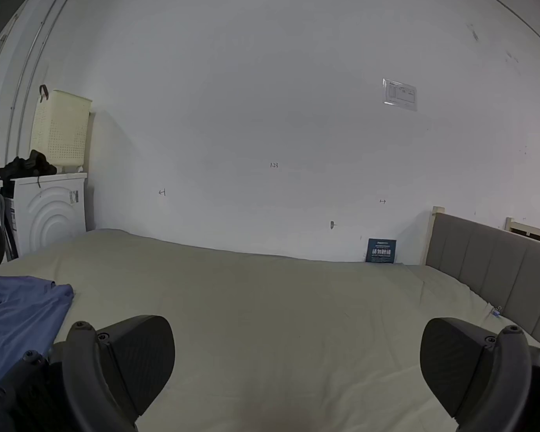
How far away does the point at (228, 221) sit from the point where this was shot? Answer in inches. The point at (228, 221) sits about 47.5 inches away.
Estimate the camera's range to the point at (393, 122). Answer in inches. 40.5 inches, roughly.
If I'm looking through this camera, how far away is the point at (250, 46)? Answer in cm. 103.6 centimeters from the camera.
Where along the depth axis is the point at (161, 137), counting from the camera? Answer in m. Estimated at 1.174 meters.
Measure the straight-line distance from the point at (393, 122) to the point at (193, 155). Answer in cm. My estimate is 113.0 centimeters.
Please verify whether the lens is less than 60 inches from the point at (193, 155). yes
